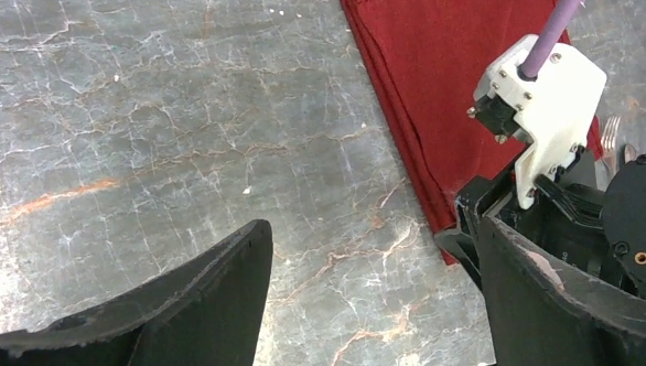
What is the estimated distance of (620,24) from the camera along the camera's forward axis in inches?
20.78

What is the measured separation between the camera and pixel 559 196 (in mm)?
235

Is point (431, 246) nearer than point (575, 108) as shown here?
No

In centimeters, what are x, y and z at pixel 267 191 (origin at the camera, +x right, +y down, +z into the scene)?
(-3.8, 0.6, 34.3)

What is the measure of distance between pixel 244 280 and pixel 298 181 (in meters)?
0.233

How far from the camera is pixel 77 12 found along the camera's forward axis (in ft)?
0.975

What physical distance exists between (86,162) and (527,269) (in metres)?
0.272

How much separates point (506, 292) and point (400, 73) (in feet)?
0.981

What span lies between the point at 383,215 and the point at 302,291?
8.7 centimetres

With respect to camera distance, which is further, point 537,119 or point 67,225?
point 67,225

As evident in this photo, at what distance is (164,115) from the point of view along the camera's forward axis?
12.45 inches

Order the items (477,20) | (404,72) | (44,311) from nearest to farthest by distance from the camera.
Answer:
(44,311) < (404,72) < (477,20)

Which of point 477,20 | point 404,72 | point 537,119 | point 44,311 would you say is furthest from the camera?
point 477,20

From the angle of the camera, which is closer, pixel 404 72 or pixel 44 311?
pixel 44 311

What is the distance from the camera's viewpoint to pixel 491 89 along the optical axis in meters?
0.212

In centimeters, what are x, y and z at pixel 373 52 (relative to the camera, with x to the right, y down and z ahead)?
(4.1, -10.4, 37.4)

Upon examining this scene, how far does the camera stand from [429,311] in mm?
398

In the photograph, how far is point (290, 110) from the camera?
1.153 feet

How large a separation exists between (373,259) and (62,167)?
0.718 ft

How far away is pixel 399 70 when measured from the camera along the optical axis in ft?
1.266

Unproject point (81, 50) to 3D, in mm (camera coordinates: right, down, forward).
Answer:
(-142, -79, 298)

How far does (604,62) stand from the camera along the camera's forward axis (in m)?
0.512

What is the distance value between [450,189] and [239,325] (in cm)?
31.3
